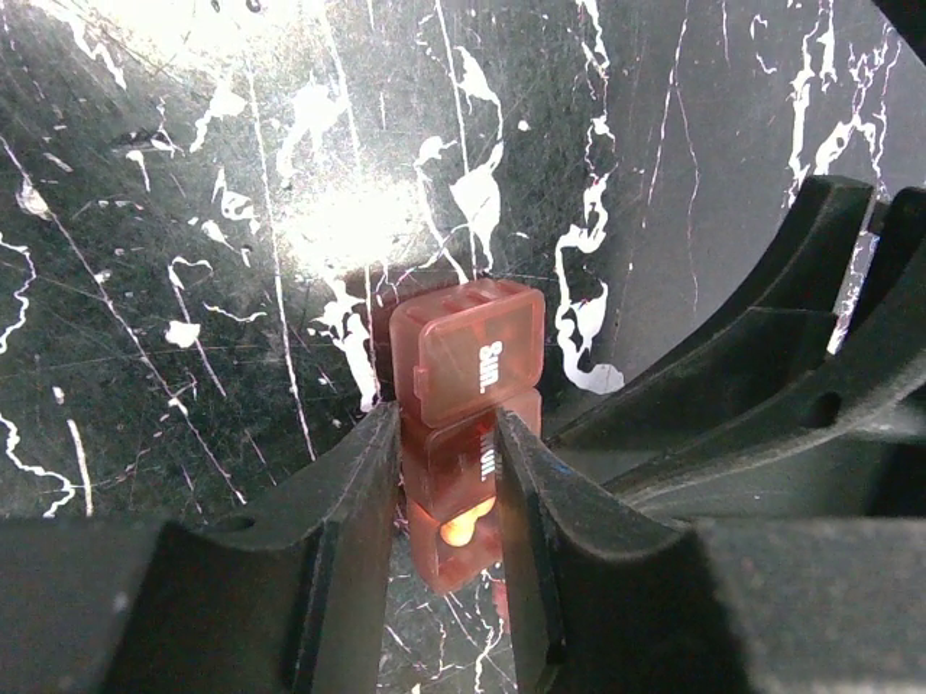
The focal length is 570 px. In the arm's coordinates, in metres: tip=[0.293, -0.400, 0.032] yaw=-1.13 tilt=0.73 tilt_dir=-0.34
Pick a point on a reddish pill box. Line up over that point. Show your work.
Reddish pill box: pixel (470, 346)
Going straight down, the gripper lands at: (445, 420)
Offset right in the image ~ 0.002 m
Offset up in the image ~ 0.023 m
Image right, in the arm's axes = (cos(yaw), sin(yaw)) = (cos(-1.13), sin(-1.13)) = (0.427, -0.904)
Image up, in the arm's axes = (-sin(yaw), cos(yaw)) = (0.904, 0.427)
Move = offset right * image right + offset up * image up = 0.002 * (0.427, -0.904) + 0.023 * (0.904, 0.427) = (0.022, 0.008) m
Target = tip + move = (0.293, -0.400) + (0.022, 0.008) = (0.315, -0.392) m
Distance to move = sqrt(0.022**2 + 0.008**2) = 0.023 m
Lined up already (within 0.02 m)? 0.023 >= 0.02, so no
